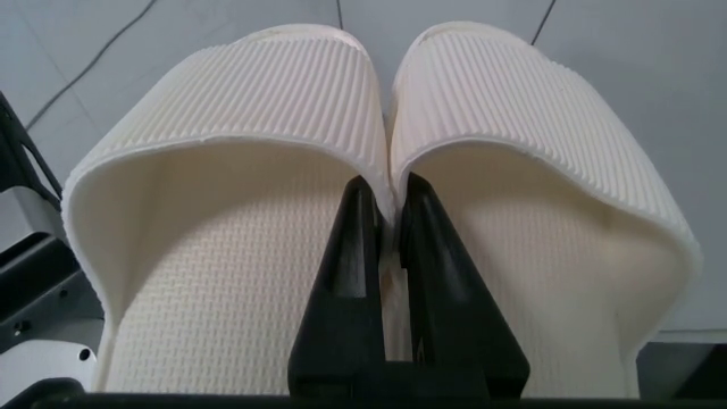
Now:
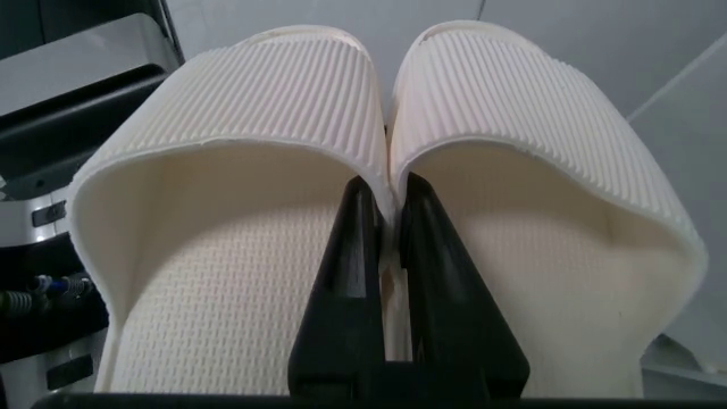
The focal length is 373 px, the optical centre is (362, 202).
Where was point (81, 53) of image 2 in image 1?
out of view
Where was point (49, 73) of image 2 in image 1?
out of view
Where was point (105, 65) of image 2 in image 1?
out of view
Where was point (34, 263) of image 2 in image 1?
out of view
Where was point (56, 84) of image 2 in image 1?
out of view
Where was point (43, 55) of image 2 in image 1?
out of view
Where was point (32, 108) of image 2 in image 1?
out of view
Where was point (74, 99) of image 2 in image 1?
out of view
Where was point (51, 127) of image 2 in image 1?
out of view
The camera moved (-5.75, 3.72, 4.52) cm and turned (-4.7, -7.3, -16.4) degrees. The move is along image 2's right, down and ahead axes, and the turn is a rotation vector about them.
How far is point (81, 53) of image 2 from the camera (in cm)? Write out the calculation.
In image 1: out of view, so can't triangulate
Depth ≈ 30.9 cm
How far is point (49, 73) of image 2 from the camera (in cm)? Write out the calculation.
In image 1: out of view, so can't triangulate
Depth ≈ 30.8 cm
